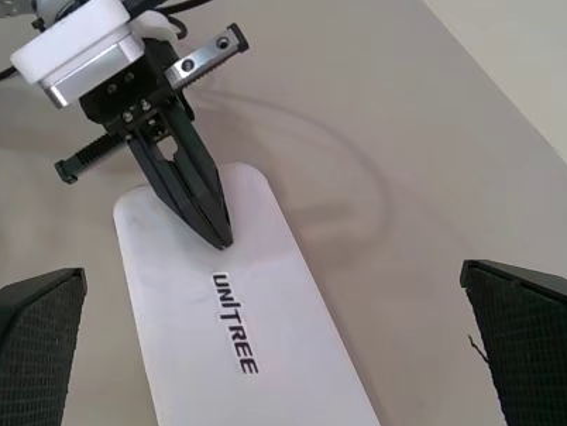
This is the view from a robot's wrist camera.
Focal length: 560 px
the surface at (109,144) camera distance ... 27.7 centimetres
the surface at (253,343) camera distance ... 26.4 centimetres
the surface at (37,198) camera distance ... 32.4 centimetres
